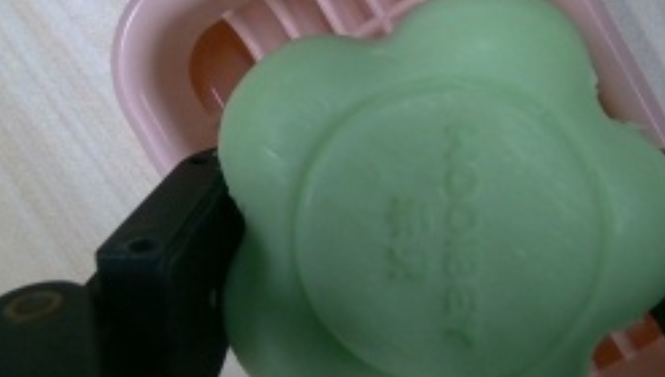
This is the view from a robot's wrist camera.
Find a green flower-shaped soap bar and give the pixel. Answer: <450, 232>
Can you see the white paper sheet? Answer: nope
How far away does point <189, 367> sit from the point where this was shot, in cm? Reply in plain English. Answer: Point <189, 367> sits about 7.6 centimeters away.
